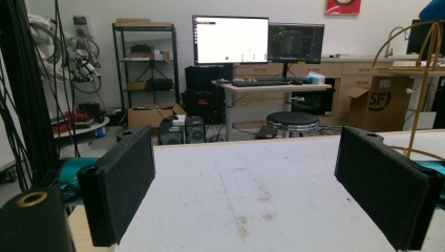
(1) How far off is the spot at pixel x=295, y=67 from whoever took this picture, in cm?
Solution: Roughly 269.7 cm from the viewpoint.
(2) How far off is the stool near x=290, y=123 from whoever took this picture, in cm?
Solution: Roughly 128.5 cm from the viewpoint.
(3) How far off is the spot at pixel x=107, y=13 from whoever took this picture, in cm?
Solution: Roughly 292.0 cm from the viewpoint.
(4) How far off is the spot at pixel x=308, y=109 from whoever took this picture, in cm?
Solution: Roughly 289.2 cm from the viewpoint.
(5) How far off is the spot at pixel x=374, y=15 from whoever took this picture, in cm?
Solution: Roughly 311.6 cm from the viewpoint.
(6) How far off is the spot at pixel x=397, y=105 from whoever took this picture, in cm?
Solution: Roughly 236.9 cm from the viewpoint.
